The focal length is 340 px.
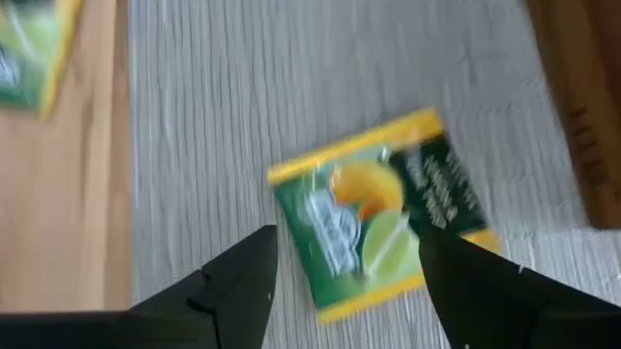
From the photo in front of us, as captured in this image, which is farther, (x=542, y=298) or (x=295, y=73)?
(x=295, y=73)

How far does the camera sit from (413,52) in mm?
152

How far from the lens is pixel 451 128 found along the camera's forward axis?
0.145m

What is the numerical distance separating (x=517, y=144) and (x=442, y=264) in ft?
0.278

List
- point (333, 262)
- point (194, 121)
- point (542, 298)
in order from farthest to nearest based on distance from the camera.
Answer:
point (194, 121) > point (333, 262) > point (542, 298)

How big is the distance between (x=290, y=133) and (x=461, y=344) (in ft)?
0.330

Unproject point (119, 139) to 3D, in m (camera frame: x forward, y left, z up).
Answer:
(0.152, 0.084, 0.015)

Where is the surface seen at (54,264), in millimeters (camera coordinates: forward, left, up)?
(144, 106, -38)

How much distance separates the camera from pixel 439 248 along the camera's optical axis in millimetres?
89

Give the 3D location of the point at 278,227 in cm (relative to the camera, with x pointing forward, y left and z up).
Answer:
(14.1, 1.3, -2.2)

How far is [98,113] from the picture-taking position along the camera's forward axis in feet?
0.508

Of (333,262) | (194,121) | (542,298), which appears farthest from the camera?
(194,121)

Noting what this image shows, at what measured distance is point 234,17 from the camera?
16.0 centimetres

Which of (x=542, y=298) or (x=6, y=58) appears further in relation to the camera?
(x=6, y=58)

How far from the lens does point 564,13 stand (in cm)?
12.9

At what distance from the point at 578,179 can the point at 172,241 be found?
17.0 centimetres

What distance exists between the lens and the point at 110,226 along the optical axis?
0.477ft

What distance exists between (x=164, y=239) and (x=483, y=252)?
0.120 metres

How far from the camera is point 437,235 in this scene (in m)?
0.094

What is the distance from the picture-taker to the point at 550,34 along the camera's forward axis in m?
0.137

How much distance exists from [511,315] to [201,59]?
0.494 feet

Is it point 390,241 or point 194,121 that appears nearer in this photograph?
point 390,241

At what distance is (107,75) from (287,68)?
82mm
